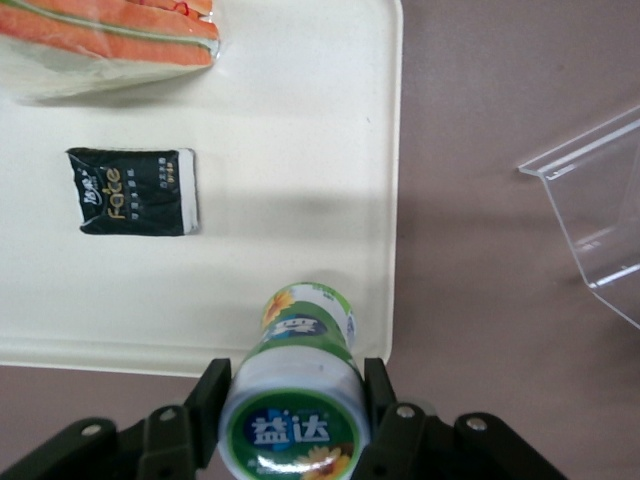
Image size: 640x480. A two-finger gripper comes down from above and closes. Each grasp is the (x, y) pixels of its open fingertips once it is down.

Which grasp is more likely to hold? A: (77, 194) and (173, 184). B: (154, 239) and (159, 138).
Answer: B

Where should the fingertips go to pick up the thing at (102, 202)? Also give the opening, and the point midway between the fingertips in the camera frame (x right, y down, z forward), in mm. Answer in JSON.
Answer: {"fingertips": [[137, 132], [150, 244]], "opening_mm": 75, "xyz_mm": [-120, -33, 256]}

